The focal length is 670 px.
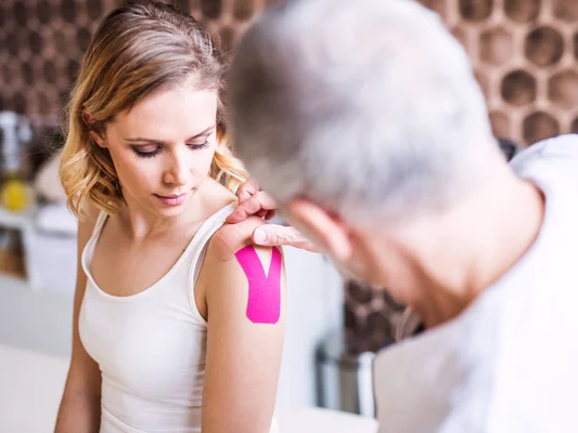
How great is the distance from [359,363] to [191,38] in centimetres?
179

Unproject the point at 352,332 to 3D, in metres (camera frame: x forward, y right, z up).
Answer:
(2.83, 0.27, -0.49)

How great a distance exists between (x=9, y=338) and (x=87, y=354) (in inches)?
77.5

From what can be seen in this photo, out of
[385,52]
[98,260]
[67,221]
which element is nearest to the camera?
[385,52]

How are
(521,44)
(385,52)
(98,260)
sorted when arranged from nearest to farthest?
(385,52), (98,260), (521,44)

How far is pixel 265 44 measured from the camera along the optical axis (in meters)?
0.62

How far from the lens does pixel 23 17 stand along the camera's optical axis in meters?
3.30

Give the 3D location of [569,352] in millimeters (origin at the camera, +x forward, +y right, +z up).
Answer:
(646, 270, -131)

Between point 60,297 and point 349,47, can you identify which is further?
point 60,297

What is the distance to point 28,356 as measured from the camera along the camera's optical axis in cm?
191

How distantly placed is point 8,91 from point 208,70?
2.76m

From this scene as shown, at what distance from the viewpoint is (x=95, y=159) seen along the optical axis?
1.21 metres

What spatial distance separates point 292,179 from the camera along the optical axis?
0.64 metres

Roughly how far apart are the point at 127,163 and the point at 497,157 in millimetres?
608

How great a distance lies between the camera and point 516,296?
0.63m

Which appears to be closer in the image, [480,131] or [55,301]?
[480,131]

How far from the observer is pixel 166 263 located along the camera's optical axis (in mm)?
1135

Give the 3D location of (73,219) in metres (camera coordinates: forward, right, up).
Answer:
(2.66, -0.86, -0.01)

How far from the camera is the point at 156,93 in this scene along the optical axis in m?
0.98

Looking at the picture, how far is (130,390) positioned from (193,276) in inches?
9.5

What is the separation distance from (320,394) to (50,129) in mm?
1821

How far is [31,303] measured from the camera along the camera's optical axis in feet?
9.55

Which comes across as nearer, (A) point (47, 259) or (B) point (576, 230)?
(B) point (576, 230)
